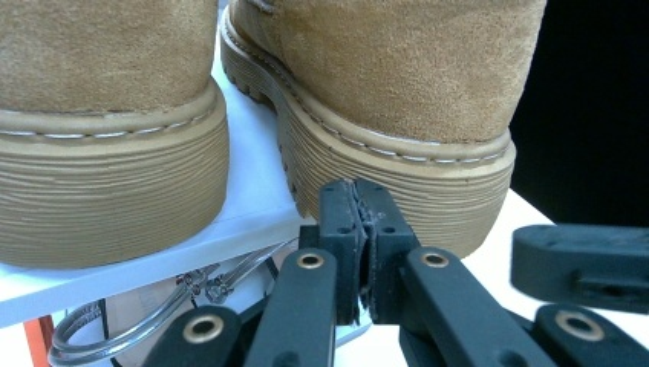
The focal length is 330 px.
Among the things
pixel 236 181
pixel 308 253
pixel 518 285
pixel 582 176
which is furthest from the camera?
pixel 582 176

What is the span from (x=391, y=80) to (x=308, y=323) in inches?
3.54

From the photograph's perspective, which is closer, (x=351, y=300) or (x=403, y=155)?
(x=351, y=300)

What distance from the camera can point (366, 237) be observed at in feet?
0.267

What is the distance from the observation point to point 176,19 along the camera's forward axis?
0.089 meters

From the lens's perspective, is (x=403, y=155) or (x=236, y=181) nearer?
(x=403, y=155)

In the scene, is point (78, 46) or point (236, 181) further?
point (236, 181)

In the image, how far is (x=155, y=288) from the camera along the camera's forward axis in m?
0.225

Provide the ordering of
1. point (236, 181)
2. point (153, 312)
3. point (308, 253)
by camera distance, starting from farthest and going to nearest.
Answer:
point (153, 312), point (236, 181), point (308, 253)

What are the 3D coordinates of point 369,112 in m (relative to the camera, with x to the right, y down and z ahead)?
(0.017, -0.027, 0.125)

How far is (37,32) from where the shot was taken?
0.074m

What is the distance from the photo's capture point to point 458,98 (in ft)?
0.386

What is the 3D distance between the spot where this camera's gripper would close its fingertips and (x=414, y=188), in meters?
0.022

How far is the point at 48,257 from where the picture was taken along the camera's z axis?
0.305 feet

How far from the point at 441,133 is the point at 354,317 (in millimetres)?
77

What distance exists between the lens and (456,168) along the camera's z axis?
5.00 inches

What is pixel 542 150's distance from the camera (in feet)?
3.573

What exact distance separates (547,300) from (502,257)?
0.332m

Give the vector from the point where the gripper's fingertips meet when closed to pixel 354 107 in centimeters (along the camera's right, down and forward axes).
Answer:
(0.2, -3.7, 1.4)

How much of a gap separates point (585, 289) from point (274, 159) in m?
0.136

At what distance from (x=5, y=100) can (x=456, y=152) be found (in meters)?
0.135

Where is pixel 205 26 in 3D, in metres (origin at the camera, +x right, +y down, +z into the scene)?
(-0.036, -0.049, 0.102)

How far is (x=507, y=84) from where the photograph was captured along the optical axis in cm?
11.9

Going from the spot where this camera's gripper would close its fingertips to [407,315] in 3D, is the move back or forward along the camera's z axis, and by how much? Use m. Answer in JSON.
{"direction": "back", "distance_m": 0.039}

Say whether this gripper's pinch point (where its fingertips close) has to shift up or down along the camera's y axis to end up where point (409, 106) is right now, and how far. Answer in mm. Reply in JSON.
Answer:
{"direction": "up", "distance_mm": 36}

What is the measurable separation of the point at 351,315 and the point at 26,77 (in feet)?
0.311

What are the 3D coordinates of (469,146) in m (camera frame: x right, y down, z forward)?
(0.056, -0.015, 0.127)
